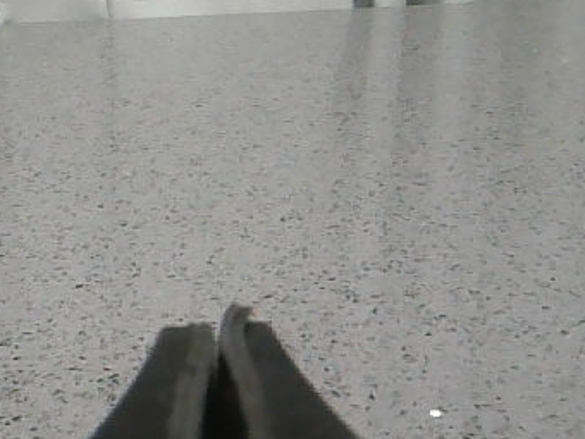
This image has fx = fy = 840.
estimated 3D distance, the spot at column 114, row 253 to the spot at column 343, row 202 ... 9.9 centimeters.
3D distance between the spot at column 310, row 264 and the spot at column 339, row 338 ... 4.7 centimeters.
the spot at column 310, row 264 depth estimate ... 31.0 centimeters.
sensor-to-spot at column 339, row 338 distance ... 26.9 centimeters.
viewer distance to the spot at column 362, row 321 ... 27.7 centimeters.
foreground pick, the spot at column 343, row 202 vs the spot at column 238, row 362 ... The spot at column 238, row 362.
